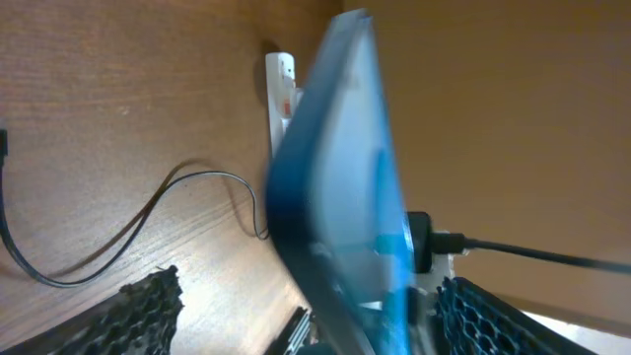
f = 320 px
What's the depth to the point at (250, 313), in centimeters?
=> 54.2
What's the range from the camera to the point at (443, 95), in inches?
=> 30.2
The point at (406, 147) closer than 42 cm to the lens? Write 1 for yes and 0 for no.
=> 0
